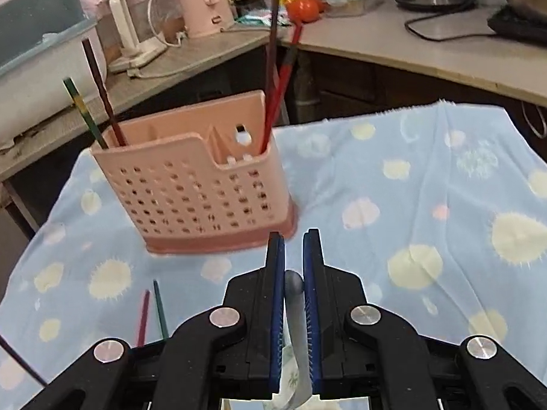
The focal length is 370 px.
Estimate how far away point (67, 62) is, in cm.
71.1
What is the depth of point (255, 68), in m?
1.021
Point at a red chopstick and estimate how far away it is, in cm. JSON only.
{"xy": [142, 327], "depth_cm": 32.3}
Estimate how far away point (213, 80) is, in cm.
101.8
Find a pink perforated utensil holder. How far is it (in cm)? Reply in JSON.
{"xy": [189, 180], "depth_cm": 34.8}
